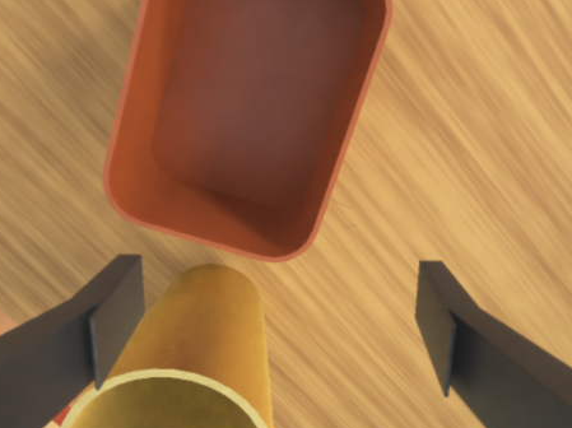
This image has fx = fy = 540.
What is the fingertip distance to the cup at pixel (x=190, y=345), in millimeters?

Close to 83mm.

The bin at pixel (x=242, y=84) — how much sideways and how much up or down to line up, in millimeters?

Jog 24mm left and 34mm up.

Euclidean distance, fingertips → the point at (x=303, y=91), in millimeters?

144mm, roughly.

remaining TCP advance to the bin at pixel (x=242, y=84), in millimeters?

140mm ahead.

